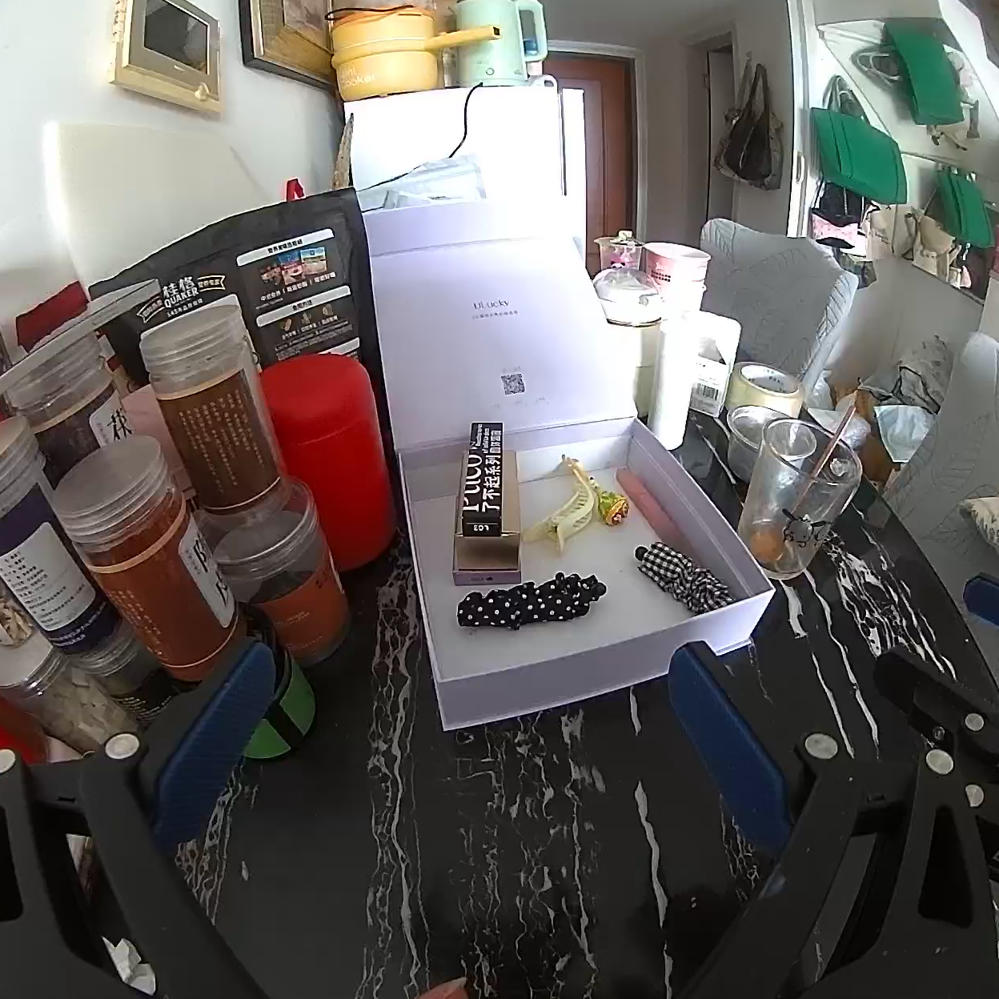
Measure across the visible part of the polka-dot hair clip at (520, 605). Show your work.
Actual size ≈ 10.5 cm
Endpoints: (457, 620), (606, 587)
Size in pixels = √((606 − 457)² + (620 − 587)²) = 153 px
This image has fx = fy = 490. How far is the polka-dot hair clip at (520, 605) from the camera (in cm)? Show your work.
Distance = focal length × actual size / size in pixels = 490 × 10.5 / 153 = 33.6 cm
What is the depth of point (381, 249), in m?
0.45
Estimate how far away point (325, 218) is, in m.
0.35
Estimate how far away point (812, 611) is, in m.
0.31
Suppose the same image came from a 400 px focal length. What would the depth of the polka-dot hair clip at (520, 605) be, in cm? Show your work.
Distance = focal length × actual size / size in pixels = 400 × 10.5 / 153 = 27.5 cm
